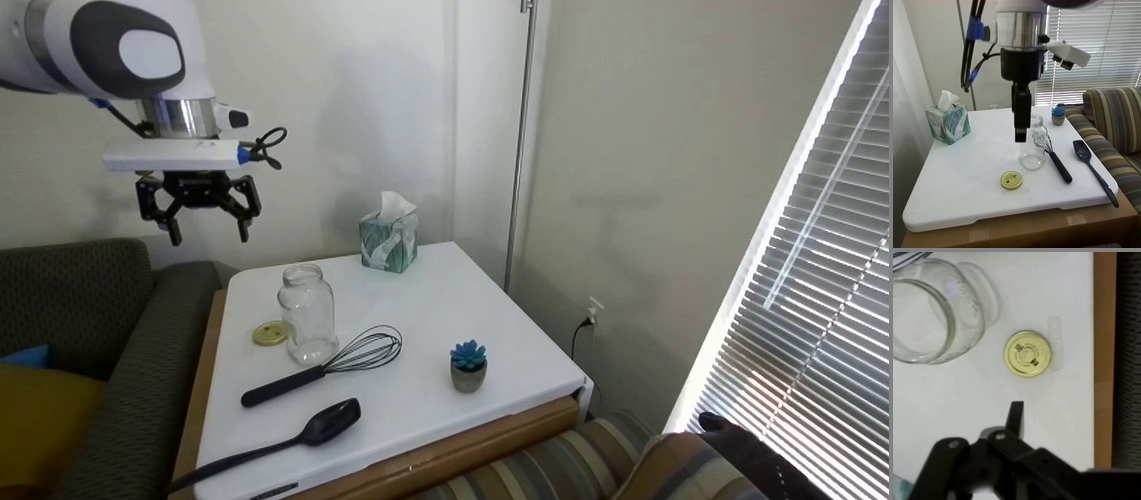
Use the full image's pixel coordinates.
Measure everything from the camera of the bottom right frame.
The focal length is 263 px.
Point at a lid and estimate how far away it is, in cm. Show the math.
Position in the image: (1027, 354)
Opposite edges: (1013, 335), (1041, 372)
Span in the image = sqrt((1041 - 1013)^2 + (372 - 335)^2) = 46 px
Actual span ≈ 6.5 cm
Distance from the camera = focal length * actual span / span in the image = 263 * 6.5 / 46 = 37.2 cm
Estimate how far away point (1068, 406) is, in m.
0.404
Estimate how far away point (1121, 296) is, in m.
0.436
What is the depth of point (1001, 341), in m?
0.364
